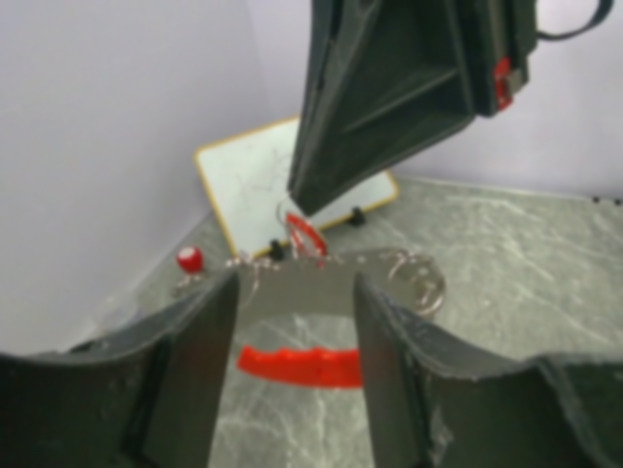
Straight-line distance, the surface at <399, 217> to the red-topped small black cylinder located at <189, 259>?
About 347 millimeters
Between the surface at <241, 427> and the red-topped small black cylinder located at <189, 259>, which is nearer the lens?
The surface at <241, 427>
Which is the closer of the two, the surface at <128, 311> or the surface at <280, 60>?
The surface at <128, 311>
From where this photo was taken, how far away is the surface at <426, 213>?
About 645 millimeters
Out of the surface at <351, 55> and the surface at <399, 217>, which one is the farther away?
The surface at <399, 217>
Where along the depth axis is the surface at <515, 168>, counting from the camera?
About 685 millimeters
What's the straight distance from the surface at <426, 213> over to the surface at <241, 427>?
About 432 millimeters
